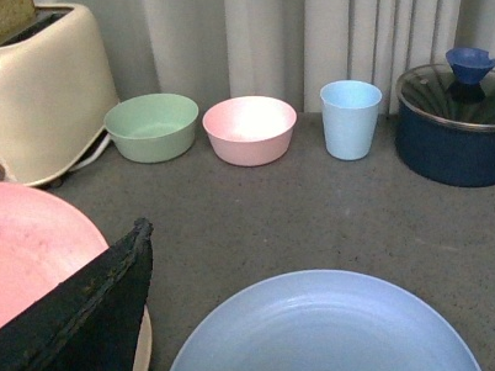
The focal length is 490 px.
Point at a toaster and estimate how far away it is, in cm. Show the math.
Position in the image: (17, 107)
Edge pixels: (2, 44), (48, 181)
Apparent size = √((48 − 2)² + (181 − 44)²) = 145 px
True size ≈ 15.3 cm
Depth = focal length × true size ÷ apparent size = 490 × 15.3 ÷ 145 = 51.7 cm
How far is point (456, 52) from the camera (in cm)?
59.0
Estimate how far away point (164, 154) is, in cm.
60.3
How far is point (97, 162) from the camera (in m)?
0.607
